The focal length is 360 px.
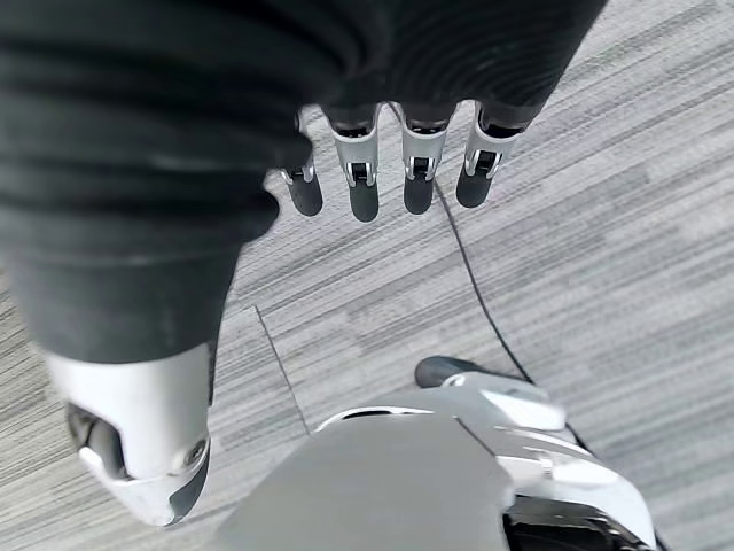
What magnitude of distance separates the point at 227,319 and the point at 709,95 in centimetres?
84.9

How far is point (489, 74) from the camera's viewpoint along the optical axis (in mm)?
75

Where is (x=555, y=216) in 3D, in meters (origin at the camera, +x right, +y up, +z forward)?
(0.317, 0.117, 0.557)

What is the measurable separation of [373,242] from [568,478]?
18.05 inches

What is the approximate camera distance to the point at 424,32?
0.206 ft

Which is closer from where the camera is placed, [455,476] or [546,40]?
[546,40]

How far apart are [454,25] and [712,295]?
2.210ft

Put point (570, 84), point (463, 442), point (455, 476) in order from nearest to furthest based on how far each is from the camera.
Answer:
point (455, 476), point (463, 442), point (570, 84)

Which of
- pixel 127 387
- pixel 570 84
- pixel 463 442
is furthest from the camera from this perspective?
pixel 570 84

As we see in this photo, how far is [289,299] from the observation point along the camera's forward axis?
2.161 ft

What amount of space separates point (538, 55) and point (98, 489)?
0.999 m

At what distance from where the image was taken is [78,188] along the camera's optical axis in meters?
0.044

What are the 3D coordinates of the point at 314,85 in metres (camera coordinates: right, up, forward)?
(-0.006, 0.035, 0.062)

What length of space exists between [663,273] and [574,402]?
22.7cm

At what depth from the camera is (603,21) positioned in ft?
1.794

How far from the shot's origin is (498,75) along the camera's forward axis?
2.97 inches

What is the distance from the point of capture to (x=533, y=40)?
2.55 inches

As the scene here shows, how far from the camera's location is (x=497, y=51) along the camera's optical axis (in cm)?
6.7

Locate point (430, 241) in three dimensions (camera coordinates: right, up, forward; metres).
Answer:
(0.135, 0.085, 0.599)

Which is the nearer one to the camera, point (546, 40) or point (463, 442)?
point (546, 40)

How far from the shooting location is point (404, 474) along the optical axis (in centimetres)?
16.0

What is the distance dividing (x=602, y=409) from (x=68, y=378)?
25.95 inches
